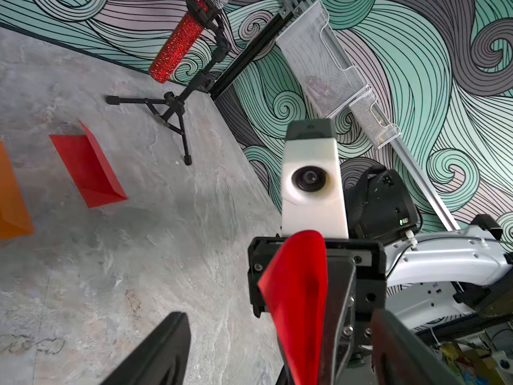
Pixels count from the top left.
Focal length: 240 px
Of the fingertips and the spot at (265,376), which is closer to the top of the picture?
the fingertips
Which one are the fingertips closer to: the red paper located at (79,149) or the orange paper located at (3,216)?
the orange paper
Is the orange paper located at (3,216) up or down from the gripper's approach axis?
down
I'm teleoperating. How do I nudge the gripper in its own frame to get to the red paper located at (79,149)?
left by 316 mm, down by 32 mm and forward by 298 mm
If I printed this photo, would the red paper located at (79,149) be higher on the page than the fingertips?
yes
